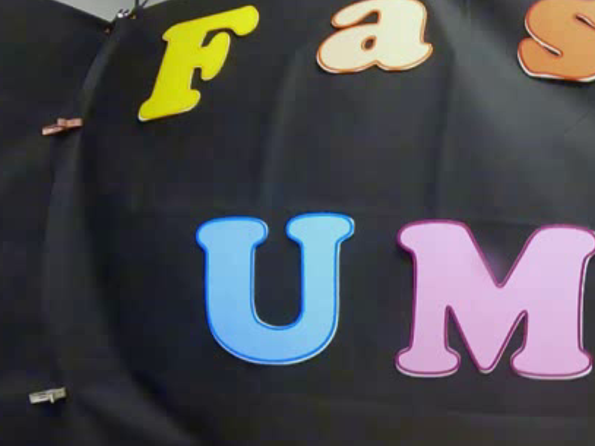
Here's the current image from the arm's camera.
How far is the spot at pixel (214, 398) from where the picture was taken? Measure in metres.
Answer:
0.957 m
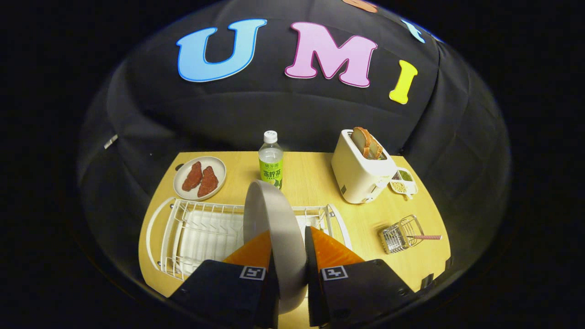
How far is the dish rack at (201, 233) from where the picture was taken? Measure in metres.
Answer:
0.298 m
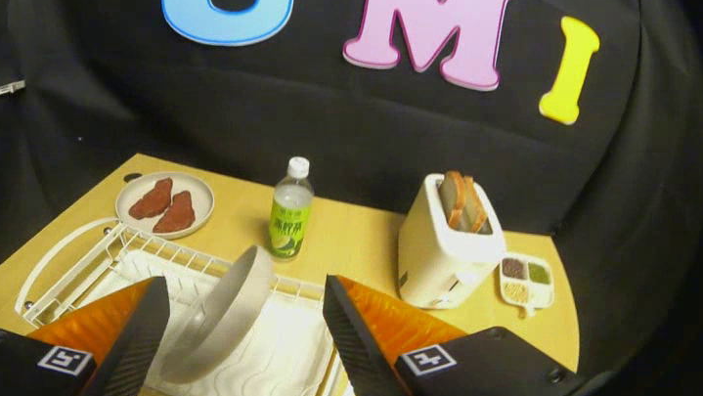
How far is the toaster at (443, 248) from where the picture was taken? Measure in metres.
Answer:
0.433 m
